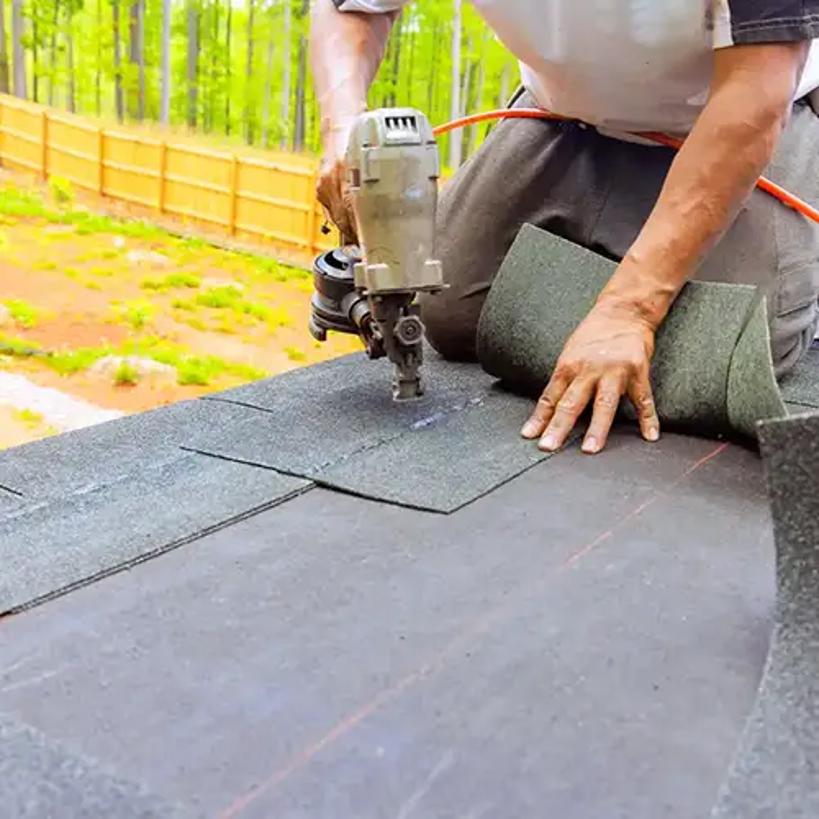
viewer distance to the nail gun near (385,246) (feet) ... 5
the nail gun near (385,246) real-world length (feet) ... 1
